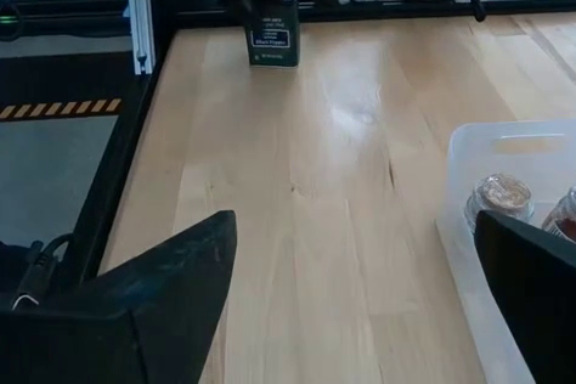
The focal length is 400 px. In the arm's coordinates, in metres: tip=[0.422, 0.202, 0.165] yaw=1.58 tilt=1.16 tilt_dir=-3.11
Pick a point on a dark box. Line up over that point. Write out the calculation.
Dark box: pixel (272, 37)
Where the gripper would land: below the picture
Gap right in the picture ~ -0.070 m
Gap up in the picture ~ 0.347 m
Picture right, in the arm's axes = (cos(yaw), sin(yaw)) = (cos(1.58), sin(1.58)) = (-0.009, 1.000)
Picture up, in the arm's axes = (-sin(yaw), cos(yaw)) = (-1.000, -0.009)
Move = gap right * picture right + gap up * picture up = -0.070 * (-0.009, 1.000) + 0.347 * (-1.000, -0.009) = (-0.346, -0.073) m
New position = tip + move = (0.422, 0.202) + (-0.346, -0.073) = (0.076, 0.129) m
Distance to move = sqrt((-0.346)**2 + (-0.073)**2) = 0.354 m
Lined up to begin with (within 0.02 m)? 0.354 >= 0.02, so no
